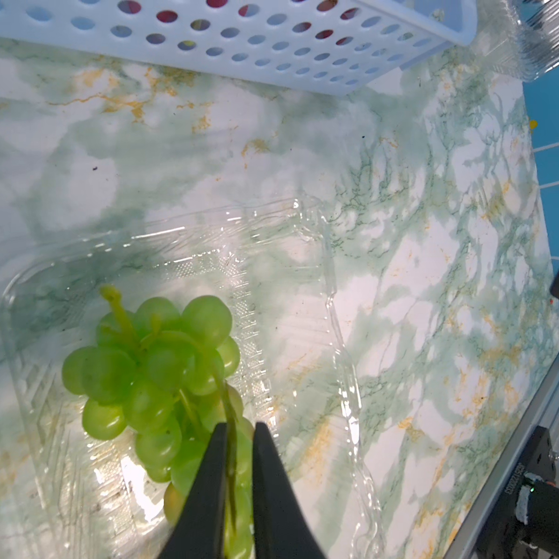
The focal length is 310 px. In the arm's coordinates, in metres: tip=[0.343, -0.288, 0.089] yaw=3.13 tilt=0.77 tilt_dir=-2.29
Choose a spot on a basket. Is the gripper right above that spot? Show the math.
Basket: pixel (314, 45)
Where the gripper would land: (188, 406)
Gap right in the picture ≈ 0.063 m
Gap up in the picture ≈ 0.160 m
Picture right, in the arm's axes = (cos(yaw), sin(yaw)) = (cos(3.13), sin(3.13)) = (-1.000, 0.012)
Picture up, in the arm's axes = (-sin(yaw), cos(yaw)) = (-0.012, -1.000)
Move = gap right * picture right + gap up * picture up = 0.063 * (-1.000, 0.012) + 0.160 * (-0.012, -1.000) = (-0.065, -0.159) m
Goal = tip + move = (0.343, -0.288) + (-0.065, -0.159) = (0.278, -0.447) m
Distance to move = sqrt((-0.065)^2 + (-0.159)^2) = 0.172 m
Lined up (within 0.02 m)? 0.172 >= 0.02, so no
